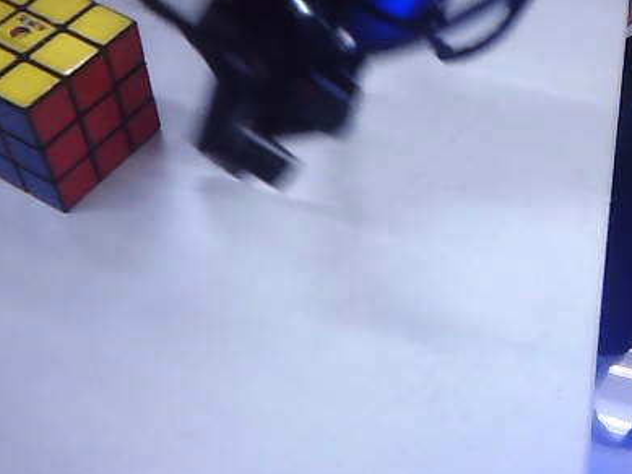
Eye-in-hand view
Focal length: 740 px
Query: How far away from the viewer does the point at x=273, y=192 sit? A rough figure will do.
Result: 31 centimeters.
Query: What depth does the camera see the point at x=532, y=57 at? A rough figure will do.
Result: 37 centimeters.
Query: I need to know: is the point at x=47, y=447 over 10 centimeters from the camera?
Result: Yes.
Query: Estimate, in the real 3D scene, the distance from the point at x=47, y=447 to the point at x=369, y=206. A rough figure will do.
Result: 15 centimeters.
